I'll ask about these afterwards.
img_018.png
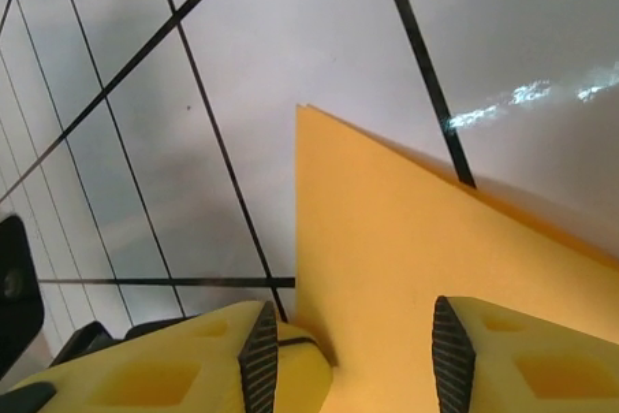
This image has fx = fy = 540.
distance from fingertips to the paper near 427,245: 4.1 cm
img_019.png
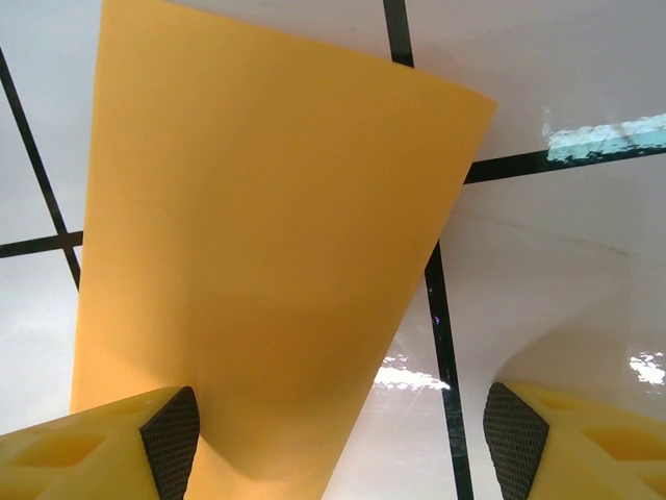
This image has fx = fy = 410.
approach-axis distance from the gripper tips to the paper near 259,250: 1.7 cm
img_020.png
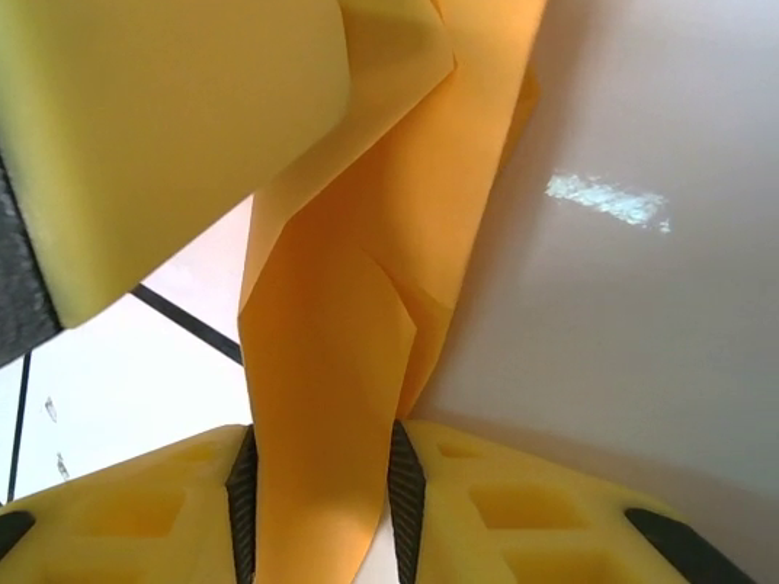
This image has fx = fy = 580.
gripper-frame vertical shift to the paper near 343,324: up: 1.9 cm
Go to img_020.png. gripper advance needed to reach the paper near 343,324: 0.9 cm
